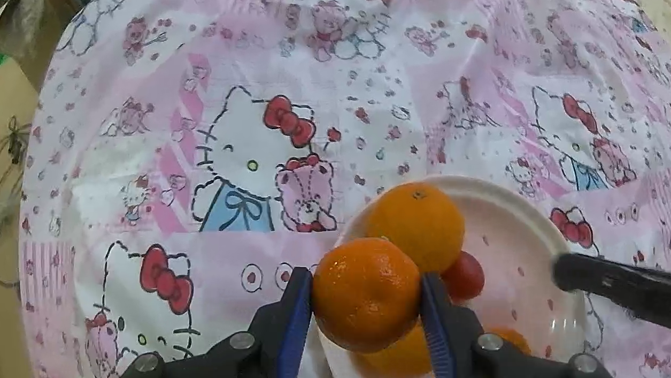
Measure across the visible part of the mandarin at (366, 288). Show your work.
Physical span ≈ 4.4 cm
Edges: (366, 237), (366, 352)
Span in the image = 352 − 237 = 115 px
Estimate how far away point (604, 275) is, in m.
0.142
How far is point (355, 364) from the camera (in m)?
0.187
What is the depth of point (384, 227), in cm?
19.7
